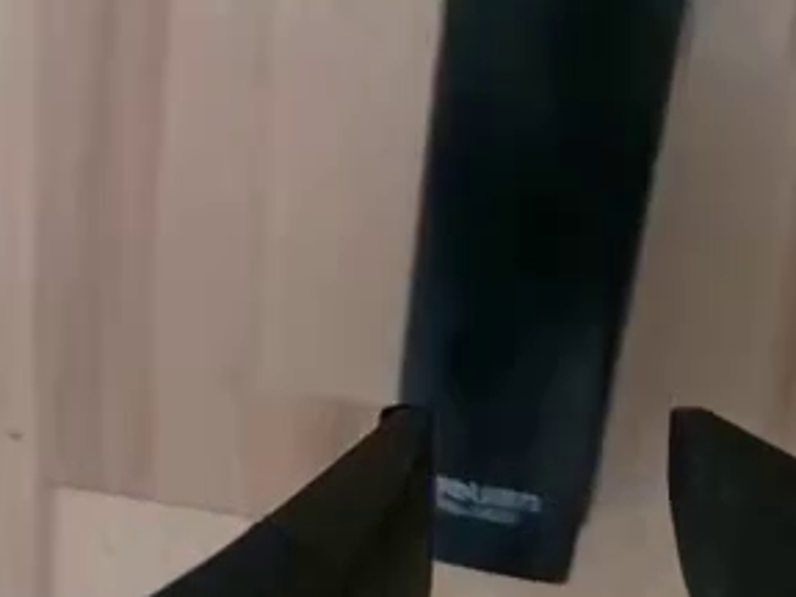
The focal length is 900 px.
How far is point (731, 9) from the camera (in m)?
0.15
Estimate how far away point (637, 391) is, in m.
0.16
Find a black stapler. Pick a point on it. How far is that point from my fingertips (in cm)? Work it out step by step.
Where the fingertips would meet: pixel (560, 455), depth ~ 11.0 cm
Black stapler: pixel (554, 181), depth ~ 11.7 cm
Ahead = object depth - fingertip depth = 11.7 - 11.0 = 0.7 cm
Right of the fingertips ~ 0.0 cm
Down from the fingertips ~ -3.4 cm
Distance = sqrt(ahead**2 + right**2 + down**2) = sqrt(0.7**2 + 0.0**2 + (-3.4)**2) = 3.5 cm
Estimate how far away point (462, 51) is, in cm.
11.5
